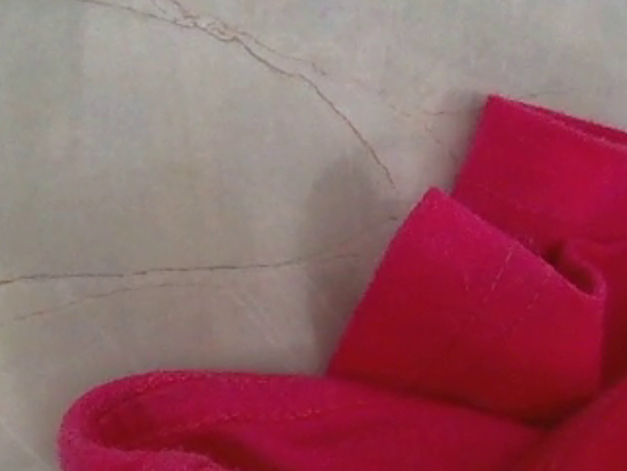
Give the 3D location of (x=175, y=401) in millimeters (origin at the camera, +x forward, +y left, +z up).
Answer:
(124, 23, -27)

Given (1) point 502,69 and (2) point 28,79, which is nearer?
(2) point 28,79

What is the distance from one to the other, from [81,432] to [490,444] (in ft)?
0.226

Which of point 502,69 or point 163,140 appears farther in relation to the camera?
point 502,69

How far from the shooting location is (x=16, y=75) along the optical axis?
0.373ft

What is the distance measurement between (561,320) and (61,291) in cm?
8.2

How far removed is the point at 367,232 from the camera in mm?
143

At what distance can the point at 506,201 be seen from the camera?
14.0 cm

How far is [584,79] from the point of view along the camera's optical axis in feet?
0.502

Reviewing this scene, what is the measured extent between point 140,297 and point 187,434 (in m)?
0.024

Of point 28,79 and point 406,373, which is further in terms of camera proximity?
point 406,373

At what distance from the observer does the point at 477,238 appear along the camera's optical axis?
0.413ft

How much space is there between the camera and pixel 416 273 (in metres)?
0.128

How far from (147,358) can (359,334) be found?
3.7 centimetres

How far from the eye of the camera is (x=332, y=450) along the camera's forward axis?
128mm

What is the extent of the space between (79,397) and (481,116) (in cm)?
8.8

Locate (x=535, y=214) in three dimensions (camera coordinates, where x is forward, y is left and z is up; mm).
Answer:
(138, -40, 4)

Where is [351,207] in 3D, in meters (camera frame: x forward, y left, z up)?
(0.140, -0.007, 0.005)

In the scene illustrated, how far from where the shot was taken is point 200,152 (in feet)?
0.417

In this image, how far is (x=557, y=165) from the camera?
0.138 meters

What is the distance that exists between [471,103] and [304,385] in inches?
2.37
